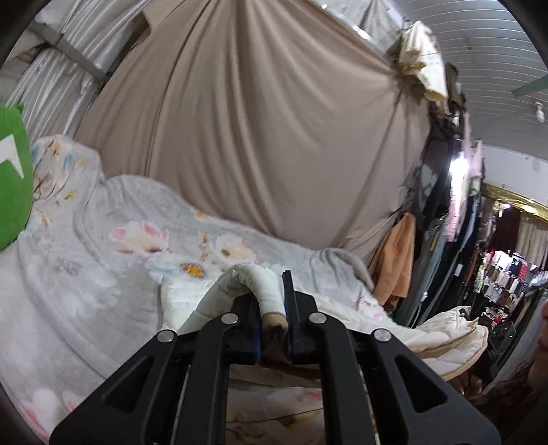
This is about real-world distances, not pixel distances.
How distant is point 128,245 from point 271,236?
0.683m

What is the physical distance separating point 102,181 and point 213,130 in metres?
0.479

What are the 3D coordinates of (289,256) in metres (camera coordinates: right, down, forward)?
(0.072, 0.149, 0.915)

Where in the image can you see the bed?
(86, 274)

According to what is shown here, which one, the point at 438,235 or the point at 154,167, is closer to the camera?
the point at 154,167

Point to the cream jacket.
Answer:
(456,329)

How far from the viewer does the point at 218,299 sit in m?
0.121

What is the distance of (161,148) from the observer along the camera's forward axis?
2.336 ft

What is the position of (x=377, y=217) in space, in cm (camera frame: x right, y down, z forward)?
(59.6, -2.9, 109.9)

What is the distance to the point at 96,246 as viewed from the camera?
37.0 cm

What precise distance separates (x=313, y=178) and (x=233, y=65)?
1.937 feet

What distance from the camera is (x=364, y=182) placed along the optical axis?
39.97 inches

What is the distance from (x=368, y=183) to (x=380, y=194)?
0.356 feet

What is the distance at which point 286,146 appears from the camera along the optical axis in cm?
81.0

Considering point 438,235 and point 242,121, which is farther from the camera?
point 438,235

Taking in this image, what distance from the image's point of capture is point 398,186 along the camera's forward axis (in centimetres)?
109.2

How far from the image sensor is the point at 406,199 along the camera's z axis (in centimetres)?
116.5

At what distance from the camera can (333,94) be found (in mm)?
764

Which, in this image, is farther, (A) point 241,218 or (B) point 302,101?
(A) point 241,218
